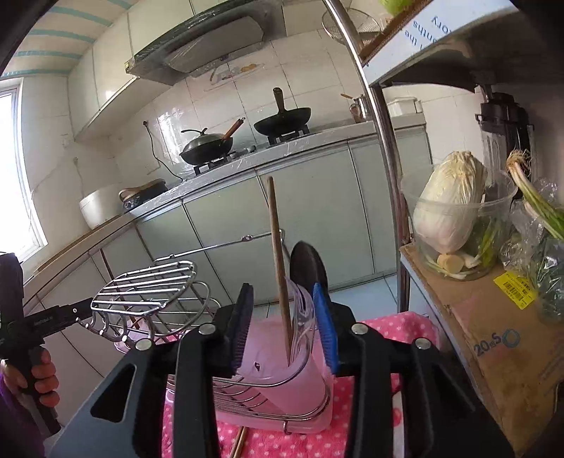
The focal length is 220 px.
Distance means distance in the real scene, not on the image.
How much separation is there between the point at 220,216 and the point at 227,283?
15.21 inches

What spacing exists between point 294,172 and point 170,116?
3.810 feet

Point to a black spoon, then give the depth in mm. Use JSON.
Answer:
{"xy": [306, 264], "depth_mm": 131}

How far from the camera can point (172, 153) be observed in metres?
1.399

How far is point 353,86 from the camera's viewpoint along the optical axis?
44.33 inches

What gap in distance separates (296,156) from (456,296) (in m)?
0.746

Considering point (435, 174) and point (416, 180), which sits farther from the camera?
point (416, 180)

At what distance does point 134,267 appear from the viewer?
0.956m

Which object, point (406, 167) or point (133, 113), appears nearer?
point (406, 167)

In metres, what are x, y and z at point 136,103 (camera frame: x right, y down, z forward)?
(-1.092, -0.967, 1.121)

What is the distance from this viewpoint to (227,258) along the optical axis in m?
1.059

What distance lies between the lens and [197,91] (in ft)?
3.965

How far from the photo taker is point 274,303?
3.875 ft

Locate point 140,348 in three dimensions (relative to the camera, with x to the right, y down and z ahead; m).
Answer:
(-0.055, 0.045, 0.062)

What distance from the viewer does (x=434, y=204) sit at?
0.269 meters

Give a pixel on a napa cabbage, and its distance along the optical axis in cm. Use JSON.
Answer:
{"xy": [449, 201], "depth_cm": 26.0}

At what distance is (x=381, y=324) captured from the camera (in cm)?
29.0

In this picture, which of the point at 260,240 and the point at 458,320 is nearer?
the point at 458,320

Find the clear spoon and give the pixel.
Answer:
(301, 310)

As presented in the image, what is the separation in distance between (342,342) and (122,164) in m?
2.093
